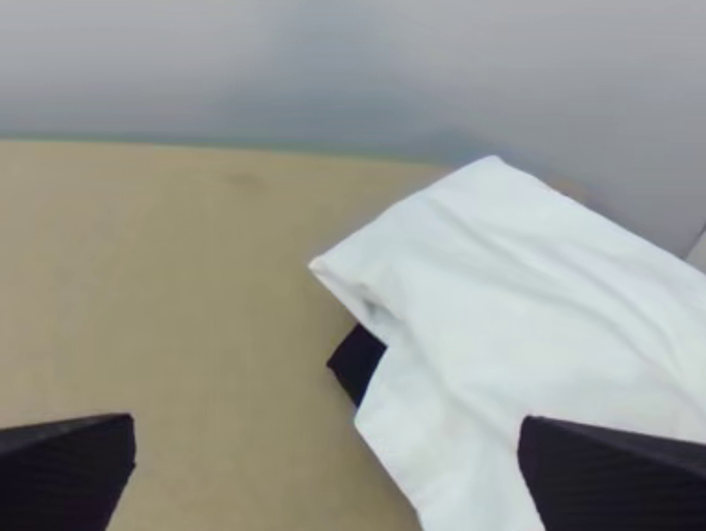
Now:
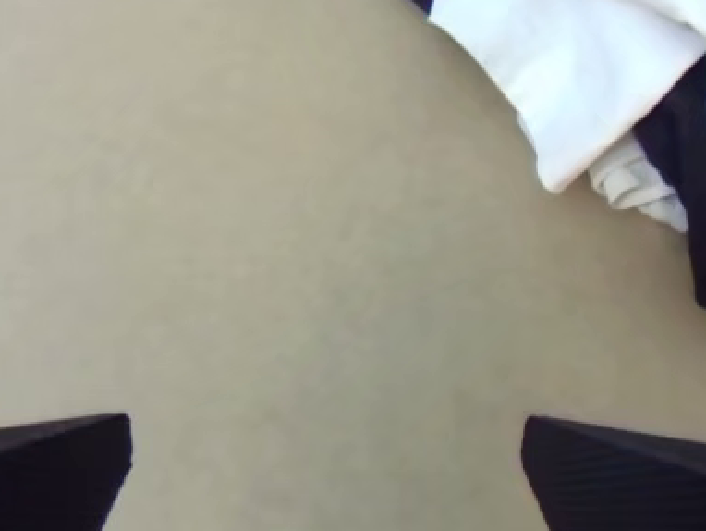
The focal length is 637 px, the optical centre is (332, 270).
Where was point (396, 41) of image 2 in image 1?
[323, 420]
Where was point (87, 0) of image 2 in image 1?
[48, 305]
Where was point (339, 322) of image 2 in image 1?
out of view
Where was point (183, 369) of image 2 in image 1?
out of view
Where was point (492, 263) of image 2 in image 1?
out of view
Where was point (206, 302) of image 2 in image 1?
out of view
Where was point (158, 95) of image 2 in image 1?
hidden
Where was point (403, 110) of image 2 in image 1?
[320, 491]
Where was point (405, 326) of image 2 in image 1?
out of view
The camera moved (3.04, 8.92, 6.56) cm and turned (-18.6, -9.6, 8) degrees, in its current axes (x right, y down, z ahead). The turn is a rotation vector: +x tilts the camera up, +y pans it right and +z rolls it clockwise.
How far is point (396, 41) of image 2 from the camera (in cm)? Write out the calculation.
Match in image 1: (323, 420)
Lens distortion: too large to triangulate
Depth by eye ≈ 34.0 cm
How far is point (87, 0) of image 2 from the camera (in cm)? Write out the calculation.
Match in image 1: (48, 305)
Lens distortion: too large to triangulate
Depth by eye ≈ 38.5 cm
